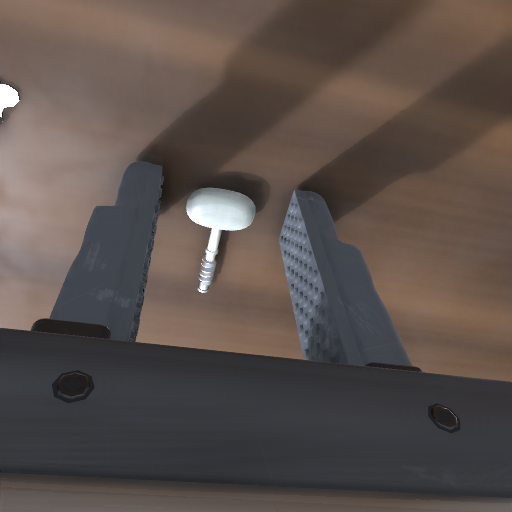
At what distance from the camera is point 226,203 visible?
0.145m

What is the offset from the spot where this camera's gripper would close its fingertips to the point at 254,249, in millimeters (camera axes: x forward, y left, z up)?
(12, -10, -14)

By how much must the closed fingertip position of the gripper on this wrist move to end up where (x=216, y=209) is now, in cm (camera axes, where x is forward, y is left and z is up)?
(-0.6, 0.2, -0.2)

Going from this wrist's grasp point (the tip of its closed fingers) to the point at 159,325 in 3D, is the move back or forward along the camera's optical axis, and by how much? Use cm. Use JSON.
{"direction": "forward", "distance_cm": 3.0}

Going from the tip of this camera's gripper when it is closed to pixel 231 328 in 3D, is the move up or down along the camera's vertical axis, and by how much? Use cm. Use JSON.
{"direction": "down", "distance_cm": 4.5}

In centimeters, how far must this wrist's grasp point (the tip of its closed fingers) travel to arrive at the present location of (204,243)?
1.7

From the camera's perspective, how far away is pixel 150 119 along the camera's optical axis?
135 mm

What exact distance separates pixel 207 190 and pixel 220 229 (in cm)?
1.4

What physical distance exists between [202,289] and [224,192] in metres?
0.040

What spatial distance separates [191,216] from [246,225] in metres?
0.018

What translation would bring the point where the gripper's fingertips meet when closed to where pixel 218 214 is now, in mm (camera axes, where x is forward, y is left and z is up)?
(-5, 1, -4)

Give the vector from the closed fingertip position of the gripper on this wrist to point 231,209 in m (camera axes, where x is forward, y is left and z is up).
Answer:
(-0.006, -0.003, -0.002)

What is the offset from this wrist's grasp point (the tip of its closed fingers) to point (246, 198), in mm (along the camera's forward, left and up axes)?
(-5, -7, 1)

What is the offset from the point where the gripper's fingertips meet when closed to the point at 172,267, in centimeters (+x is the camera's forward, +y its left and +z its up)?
(1.4, 1.9, -2.1)

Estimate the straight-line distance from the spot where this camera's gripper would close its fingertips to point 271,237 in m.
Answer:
0.021

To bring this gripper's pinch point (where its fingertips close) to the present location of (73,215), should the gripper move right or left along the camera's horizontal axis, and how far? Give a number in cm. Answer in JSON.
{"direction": "left", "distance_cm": 4.8}

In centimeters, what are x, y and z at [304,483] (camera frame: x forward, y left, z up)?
(5.4, -0.6, -2.6)

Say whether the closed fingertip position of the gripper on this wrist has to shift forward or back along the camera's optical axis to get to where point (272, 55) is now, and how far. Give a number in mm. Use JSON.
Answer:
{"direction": "back", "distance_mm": 24}

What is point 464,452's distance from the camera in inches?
2.47

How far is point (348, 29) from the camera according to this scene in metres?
0.125
